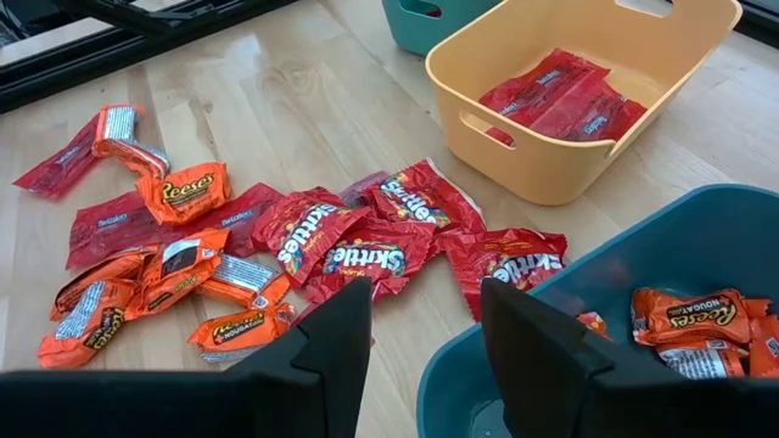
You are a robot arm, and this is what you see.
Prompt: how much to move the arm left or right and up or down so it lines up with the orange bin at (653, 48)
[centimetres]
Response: Right 20.9 cm, up 7.6 cm.

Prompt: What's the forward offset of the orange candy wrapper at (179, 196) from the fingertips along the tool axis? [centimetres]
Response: 21.4 cm.

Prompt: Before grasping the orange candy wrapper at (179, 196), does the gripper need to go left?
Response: Yes.

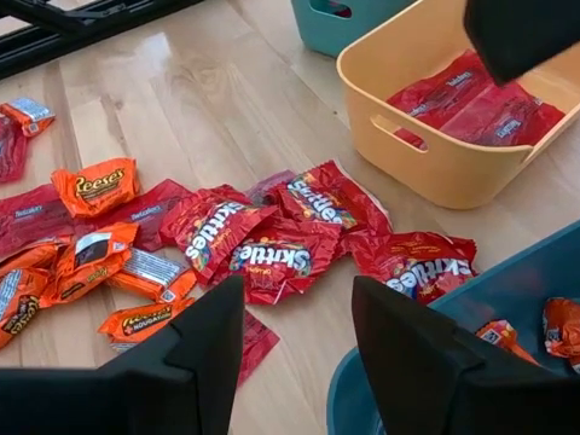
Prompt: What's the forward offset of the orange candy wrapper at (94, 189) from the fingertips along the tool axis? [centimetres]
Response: 22.6 cm.

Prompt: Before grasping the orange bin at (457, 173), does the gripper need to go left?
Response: No.

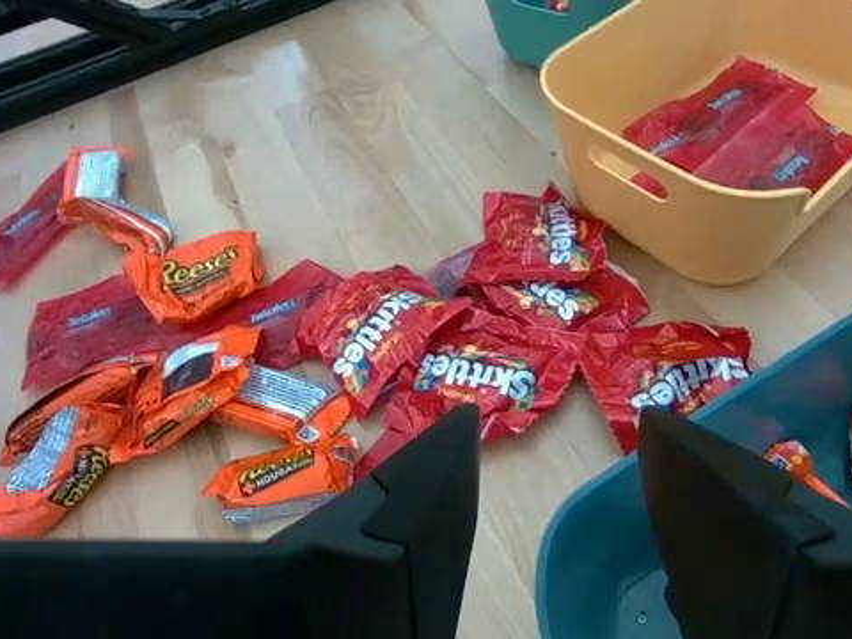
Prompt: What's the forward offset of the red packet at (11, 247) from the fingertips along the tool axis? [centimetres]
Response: 27.5 cm.

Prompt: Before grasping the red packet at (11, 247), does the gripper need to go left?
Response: Yes.

